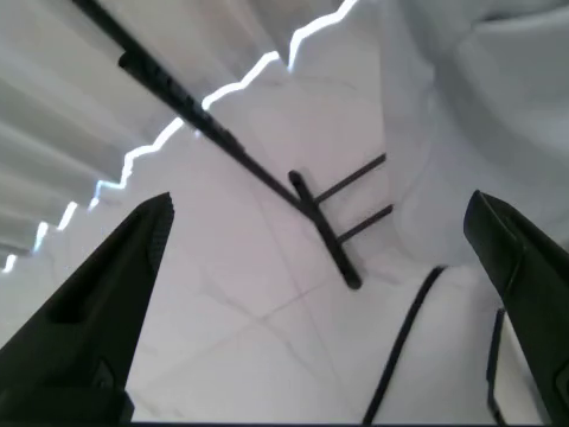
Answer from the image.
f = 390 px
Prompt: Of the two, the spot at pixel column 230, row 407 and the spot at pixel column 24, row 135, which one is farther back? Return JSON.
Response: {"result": "spot at pixel column 24, row 135"}

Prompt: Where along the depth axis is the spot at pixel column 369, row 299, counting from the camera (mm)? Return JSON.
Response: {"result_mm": 1007}

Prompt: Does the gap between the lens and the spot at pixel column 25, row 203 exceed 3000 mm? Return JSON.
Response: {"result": false}

